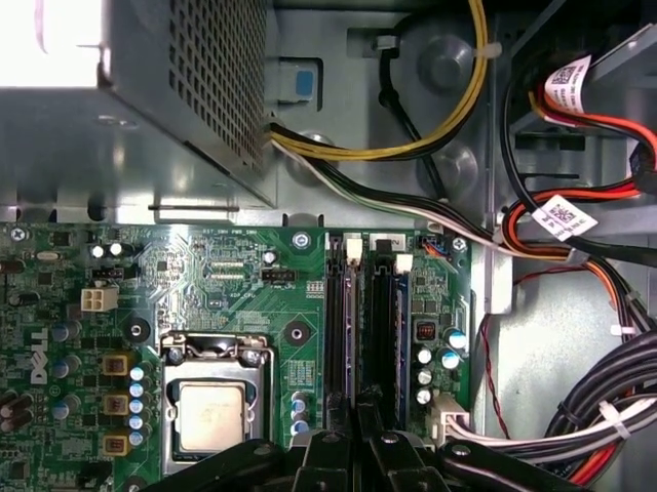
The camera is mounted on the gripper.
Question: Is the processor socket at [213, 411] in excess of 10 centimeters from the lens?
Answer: yep

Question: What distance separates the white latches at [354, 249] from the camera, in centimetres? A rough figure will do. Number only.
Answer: 17

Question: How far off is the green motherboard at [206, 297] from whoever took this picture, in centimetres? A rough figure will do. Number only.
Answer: 19

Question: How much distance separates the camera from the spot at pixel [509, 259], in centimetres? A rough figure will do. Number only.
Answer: 19

